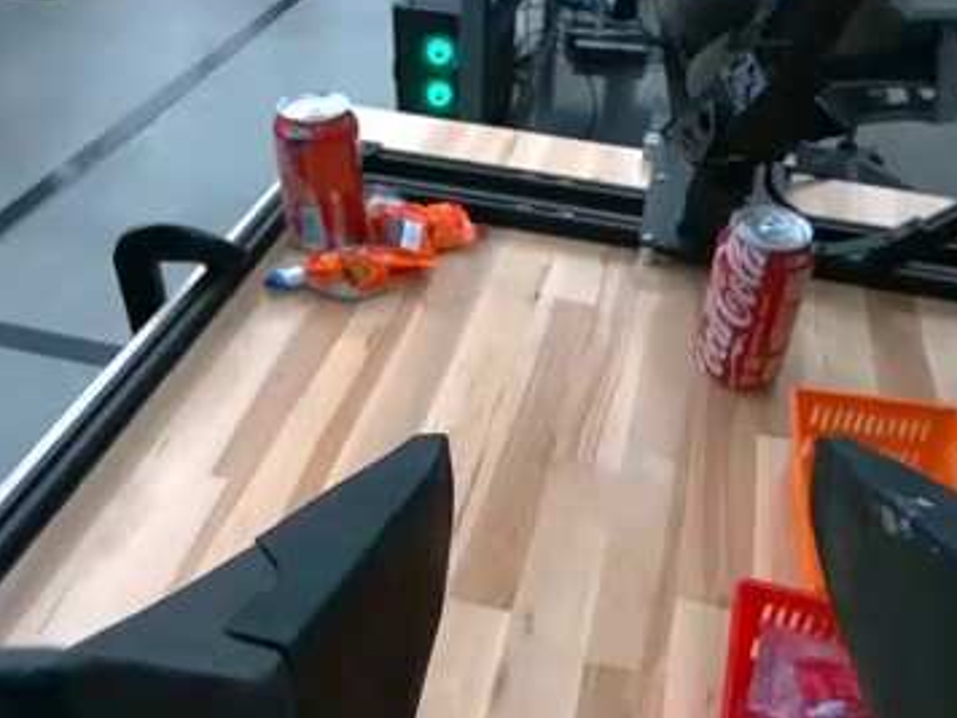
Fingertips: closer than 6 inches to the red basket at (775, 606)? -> No.
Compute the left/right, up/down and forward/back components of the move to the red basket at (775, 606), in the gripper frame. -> Right 3.8 inches, then down 9.0 inches, then forward 10.7 inches.
